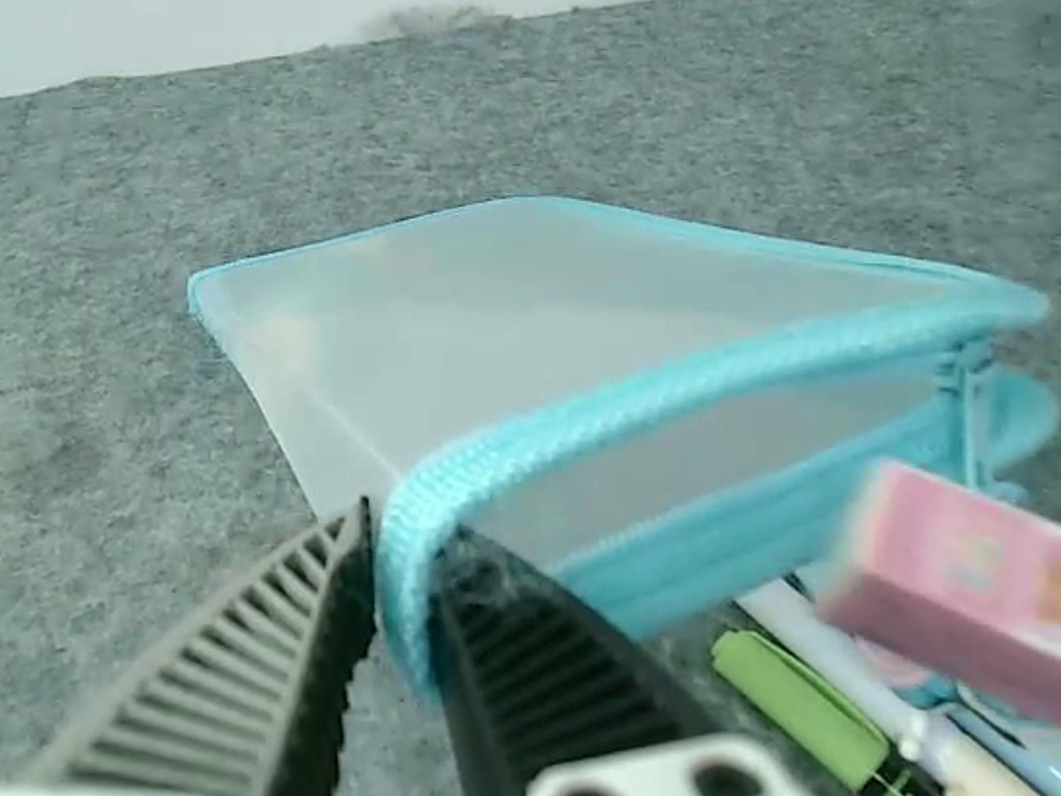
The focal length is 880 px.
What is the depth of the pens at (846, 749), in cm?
21.0
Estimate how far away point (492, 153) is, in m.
0.400
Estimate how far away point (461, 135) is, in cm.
41.1
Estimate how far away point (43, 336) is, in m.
0.332
